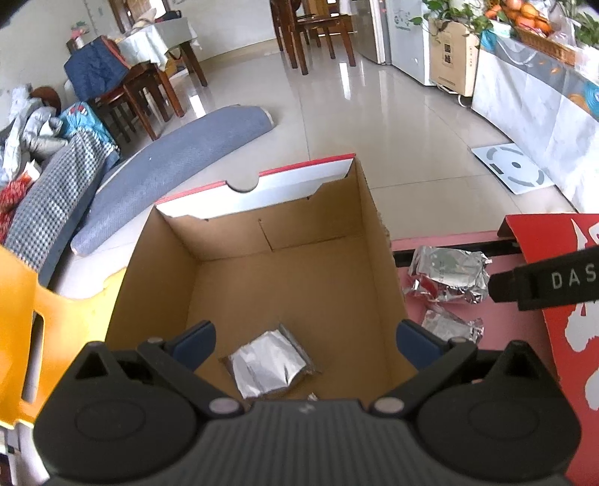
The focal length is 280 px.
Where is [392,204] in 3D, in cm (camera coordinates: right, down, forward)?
(23.7, -14.7, 73.5)

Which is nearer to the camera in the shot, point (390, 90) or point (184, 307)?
point (184, 307)

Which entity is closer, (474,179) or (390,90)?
(474,179)

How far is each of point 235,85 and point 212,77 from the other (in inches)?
28.41

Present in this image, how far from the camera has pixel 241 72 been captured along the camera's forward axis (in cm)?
209.3

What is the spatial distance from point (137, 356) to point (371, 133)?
108.8 cm

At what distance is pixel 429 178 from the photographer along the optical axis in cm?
77.0

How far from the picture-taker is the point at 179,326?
0.299 meters

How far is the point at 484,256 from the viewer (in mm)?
262

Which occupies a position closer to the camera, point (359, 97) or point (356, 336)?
point (356, 336)

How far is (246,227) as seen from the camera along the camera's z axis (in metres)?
0.321

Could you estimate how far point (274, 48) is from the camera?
8.481 feet

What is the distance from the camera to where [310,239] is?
0.343 metres

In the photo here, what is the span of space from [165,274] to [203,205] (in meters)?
0.091

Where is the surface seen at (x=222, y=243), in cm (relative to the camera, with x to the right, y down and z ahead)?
(-10.6, -1.9, 34.0)

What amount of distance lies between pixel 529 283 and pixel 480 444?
0.255 feet

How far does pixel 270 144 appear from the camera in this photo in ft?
3.484

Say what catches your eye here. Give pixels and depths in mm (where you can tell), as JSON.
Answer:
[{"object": "yellow chair", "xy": [67, 330]}, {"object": "rolled grey mat", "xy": [169, 176], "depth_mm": 957}, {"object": "open cardboard box", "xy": [262, 269], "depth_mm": 342}, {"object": "silver foil packet", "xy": [270, 365], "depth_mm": 235}]
